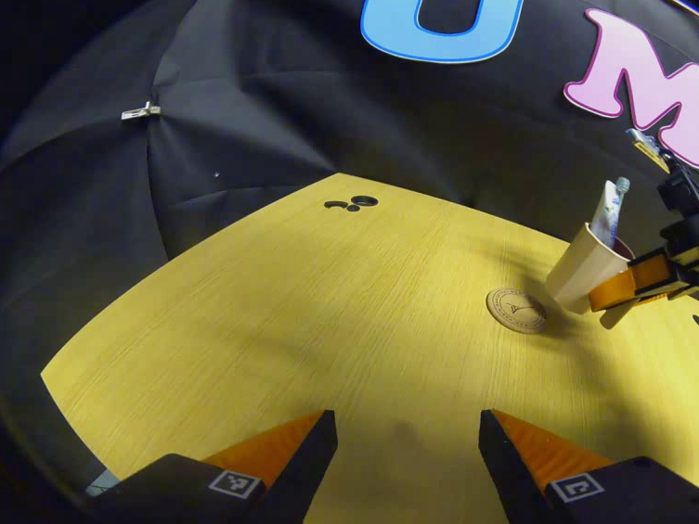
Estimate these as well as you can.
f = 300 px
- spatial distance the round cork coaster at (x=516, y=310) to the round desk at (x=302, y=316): 10.7 inches
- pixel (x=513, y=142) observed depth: 18.1 inches
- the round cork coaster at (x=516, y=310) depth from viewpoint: 13.4 inches
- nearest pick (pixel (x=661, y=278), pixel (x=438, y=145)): pixel (x=661, y=278)
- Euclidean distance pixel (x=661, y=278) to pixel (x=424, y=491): 12.0 inches
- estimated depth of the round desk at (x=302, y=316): 12.5 inches
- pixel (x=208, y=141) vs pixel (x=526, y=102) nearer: pixel (x=526, y=102)
